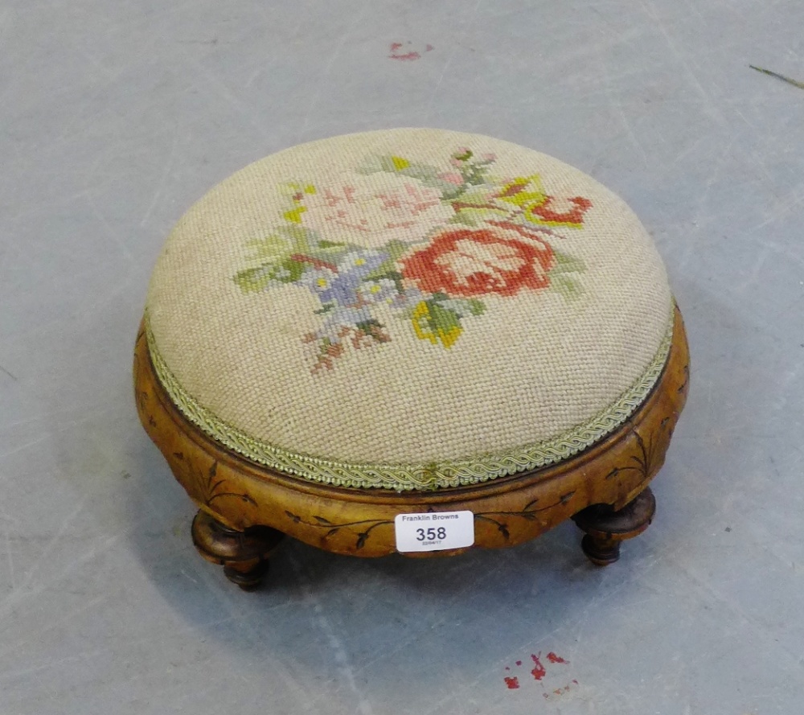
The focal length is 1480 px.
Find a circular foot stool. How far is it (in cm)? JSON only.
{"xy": [412, 354], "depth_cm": 81.0}
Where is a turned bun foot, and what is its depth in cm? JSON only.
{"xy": [235, 549], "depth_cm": 88.5}
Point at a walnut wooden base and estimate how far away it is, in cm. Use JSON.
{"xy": [371, 512], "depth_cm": 80.8}
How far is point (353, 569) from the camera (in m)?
0.955
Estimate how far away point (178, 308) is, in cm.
86.3
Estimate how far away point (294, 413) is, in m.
0.803
